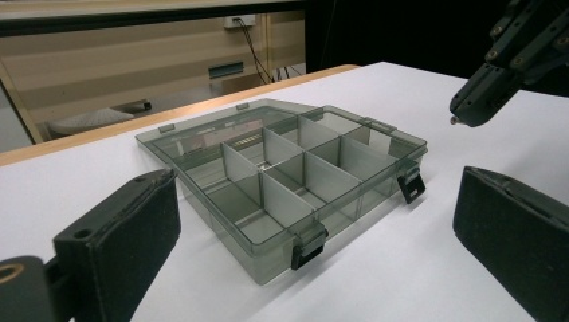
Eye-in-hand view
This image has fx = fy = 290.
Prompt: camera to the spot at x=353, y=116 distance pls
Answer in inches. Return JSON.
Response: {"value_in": 12.9}

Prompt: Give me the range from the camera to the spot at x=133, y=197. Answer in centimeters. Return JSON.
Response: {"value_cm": 7.3}

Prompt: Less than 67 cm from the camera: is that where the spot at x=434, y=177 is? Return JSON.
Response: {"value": true}

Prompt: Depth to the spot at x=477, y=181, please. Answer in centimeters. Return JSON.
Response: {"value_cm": 7.4}

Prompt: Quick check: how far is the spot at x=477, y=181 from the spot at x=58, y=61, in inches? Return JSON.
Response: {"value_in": 54.9}

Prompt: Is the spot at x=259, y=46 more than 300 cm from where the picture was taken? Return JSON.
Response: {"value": false}

